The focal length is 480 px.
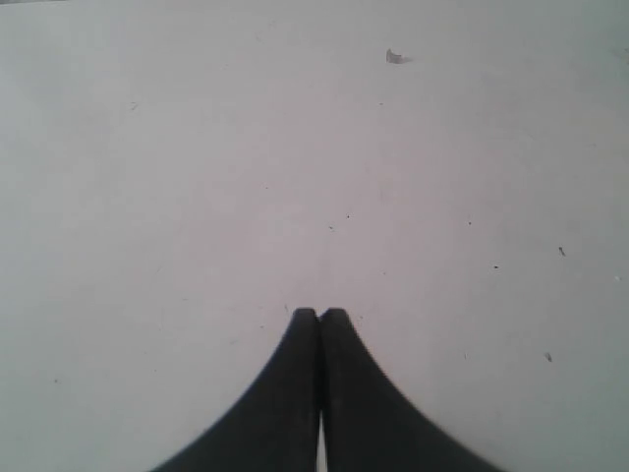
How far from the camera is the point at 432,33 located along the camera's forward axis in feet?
1.688

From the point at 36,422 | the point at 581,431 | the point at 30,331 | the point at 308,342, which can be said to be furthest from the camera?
the point at 30,331

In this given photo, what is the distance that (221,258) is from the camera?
315 mm

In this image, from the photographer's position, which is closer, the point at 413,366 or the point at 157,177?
the point at 413,366

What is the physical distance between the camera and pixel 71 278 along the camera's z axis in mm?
317

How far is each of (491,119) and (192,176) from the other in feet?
0.806

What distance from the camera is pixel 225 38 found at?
0.559 metres

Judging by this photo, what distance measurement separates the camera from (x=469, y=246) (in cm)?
30.2

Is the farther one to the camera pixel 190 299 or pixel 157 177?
pixel 157 177

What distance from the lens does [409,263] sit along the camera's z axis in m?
0.297

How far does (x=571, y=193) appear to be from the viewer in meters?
0.326

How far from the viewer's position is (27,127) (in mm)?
461

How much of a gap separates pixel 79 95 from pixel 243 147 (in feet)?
0.691

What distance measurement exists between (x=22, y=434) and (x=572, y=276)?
12.06 inches

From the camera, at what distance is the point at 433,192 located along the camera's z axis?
0.341 metres

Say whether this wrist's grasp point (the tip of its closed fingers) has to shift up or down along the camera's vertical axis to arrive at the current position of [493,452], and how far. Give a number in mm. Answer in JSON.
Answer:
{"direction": "down", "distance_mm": 73}

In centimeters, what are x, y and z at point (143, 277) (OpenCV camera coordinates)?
(-10.8, 4.1, 31.1)

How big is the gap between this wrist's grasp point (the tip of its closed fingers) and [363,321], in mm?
155

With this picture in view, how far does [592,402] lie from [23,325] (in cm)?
31.2

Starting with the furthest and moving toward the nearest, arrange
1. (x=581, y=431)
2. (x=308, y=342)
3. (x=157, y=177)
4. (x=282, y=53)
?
1. (x=282, y=53)
2. (x=157, y=177)
3. (x=581, y=431)
4. (x=308, y=342)

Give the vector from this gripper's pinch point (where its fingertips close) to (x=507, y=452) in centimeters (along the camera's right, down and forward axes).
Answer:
(8.4, 7.3, 9.5)

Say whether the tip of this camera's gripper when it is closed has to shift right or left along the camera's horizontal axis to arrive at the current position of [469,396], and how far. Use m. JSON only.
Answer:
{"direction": "right", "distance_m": 0.073}

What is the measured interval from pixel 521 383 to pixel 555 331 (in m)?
0.037

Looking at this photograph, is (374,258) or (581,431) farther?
(374,258)

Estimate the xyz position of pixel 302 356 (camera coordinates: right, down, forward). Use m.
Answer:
(-0.002, 0.027, 0.091)

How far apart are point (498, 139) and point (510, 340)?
0.178 m

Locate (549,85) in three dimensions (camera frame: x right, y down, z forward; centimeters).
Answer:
(20.4, -11.1, 42.0)
